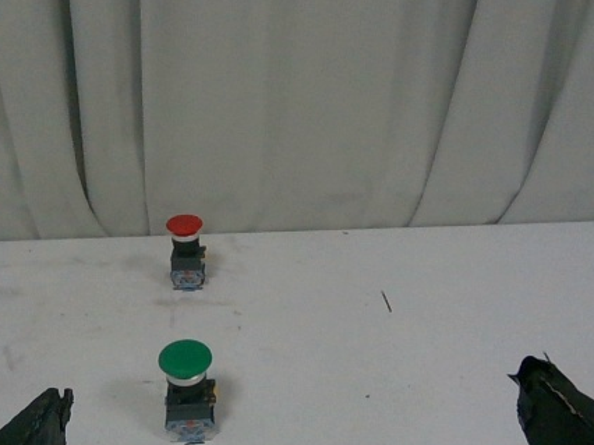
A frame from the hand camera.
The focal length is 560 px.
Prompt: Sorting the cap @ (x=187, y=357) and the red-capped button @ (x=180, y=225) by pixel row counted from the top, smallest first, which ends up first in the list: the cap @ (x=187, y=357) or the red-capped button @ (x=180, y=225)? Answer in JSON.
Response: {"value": "the red-capped button"}

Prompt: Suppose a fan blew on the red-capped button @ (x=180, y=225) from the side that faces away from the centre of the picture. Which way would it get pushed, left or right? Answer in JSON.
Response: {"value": "right"}

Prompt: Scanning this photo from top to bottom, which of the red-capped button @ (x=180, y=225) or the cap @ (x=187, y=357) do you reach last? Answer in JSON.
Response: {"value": "the cap"}

